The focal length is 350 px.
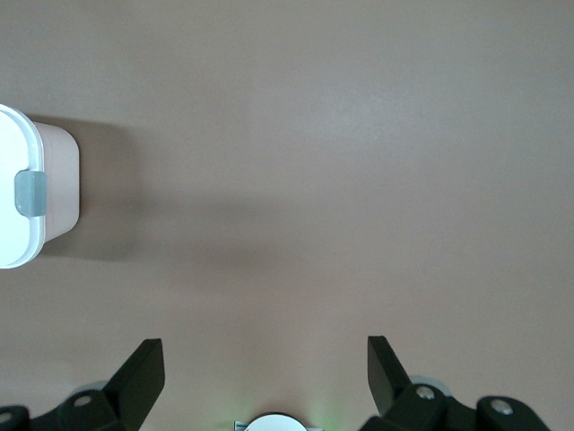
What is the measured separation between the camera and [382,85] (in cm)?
59.3

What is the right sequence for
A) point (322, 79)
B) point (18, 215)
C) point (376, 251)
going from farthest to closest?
point (376, 251) → point (322, 79) → point (18, 215)

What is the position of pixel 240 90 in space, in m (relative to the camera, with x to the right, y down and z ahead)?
(-0.084, -0.220, 0.601)

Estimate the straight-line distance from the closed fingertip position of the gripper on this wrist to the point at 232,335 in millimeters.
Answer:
563

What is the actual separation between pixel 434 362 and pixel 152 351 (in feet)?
2.262

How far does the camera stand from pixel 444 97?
23.37 inches

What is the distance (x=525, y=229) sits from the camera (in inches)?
24.87

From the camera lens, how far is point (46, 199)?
511 mm

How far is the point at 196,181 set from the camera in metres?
0.634

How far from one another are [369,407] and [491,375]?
250 millimetres

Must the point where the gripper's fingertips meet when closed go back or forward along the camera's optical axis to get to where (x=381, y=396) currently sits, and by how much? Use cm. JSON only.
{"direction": "back", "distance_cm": 3.5}

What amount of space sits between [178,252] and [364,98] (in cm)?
44.0

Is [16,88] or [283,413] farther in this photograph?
[283,413]

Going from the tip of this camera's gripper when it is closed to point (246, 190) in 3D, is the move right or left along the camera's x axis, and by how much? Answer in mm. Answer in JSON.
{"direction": "left", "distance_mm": 68}

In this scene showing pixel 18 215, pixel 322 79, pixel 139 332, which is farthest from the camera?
pixel 139 332

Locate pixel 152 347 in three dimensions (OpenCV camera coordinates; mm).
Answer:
(-56, 53, 141)

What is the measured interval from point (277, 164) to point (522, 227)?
0.463 m

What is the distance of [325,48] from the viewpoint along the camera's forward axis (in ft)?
1.918

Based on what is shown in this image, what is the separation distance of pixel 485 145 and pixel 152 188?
602mm

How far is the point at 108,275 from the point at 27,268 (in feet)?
0.539

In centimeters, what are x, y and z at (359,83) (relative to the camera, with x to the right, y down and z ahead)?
(12.0, -22.8, 59.4)

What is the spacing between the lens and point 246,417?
72.4 centimetres

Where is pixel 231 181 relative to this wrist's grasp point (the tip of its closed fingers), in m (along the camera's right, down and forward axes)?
(-0.093, -0.123, 0.468)

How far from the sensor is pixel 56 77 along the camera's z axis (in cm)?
60.6

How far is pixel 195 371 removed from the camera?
27.83 inches
